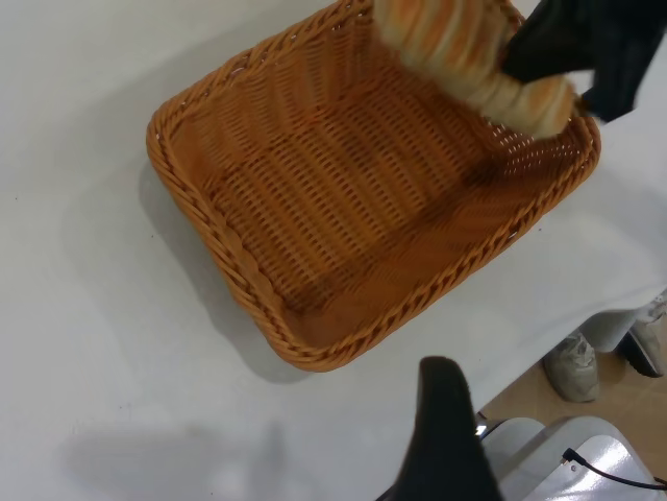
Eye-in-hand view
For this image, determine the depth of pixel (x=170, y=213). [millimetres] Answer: About 481 millimetres from the camera.
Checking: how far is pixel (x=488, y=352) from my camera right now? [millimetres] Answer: The depth is 522 millimetres.
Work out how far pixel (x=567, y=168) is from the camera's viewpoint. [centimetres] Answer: Estimated at 47 centimetres.
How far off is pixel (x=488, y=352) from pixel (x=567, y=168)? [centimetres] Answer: They're about 16 centimetres apart.
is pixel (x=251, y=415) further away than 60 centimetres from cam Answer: no
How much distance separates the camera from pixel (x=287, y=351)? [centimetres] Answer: Estimated at 38 centimetres.
